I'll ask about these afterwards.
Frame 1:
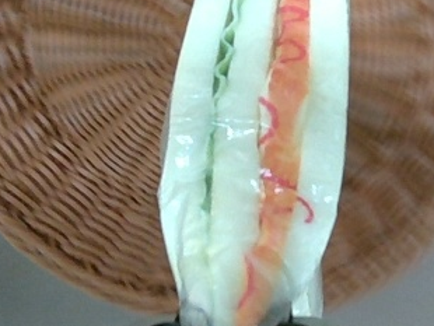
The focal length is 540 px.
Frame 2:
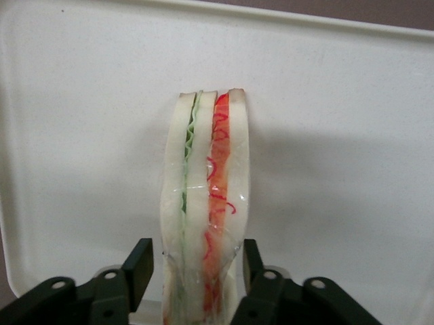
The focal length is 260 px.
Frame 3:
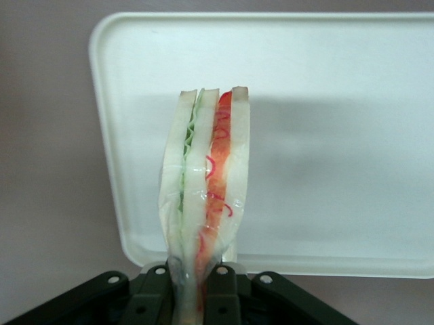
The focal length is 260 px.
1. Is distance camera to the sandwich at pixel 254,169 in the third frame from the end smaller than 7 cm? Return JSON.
{"estimate": false}
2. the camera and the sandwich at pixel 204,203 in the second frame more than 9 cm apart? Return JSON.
{"estimate": true}
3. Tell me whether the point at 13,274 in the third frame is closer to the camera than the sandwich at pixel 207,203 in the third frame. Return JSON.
{"estimate": false}
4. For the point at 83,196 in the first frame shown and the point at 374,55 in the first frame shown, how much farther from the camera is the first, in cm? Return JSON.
{"estimate_cm": 5.0}
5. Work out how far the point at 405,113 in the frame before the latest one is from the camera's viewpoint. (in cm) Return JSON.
{"estimate_cm": 18.6}
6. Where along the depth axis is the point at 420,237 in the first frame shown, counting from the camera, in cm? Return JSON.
{"estimate_cm": 25.0}
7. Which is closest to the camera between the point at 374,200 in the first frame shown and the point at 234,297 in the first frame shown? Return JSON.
{"estimate": "point at 234,297 in the first frame shown"}
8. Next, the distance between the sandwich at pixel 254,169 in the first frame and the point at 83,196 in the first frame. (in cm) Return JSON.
{"estimate_cm": 19.9}
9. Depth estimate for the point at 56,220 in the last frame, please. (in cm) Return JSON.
{"estimate_cm": 30.7}
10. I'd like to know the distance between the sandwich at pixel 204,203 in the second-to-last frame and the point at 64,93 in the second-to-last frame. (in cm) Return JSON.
{"estimate_cm": 14.2}
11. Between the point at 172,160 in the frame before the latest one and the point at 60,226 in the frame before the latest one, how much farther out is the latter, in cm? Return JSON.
{"estimate_cm": 7.9}
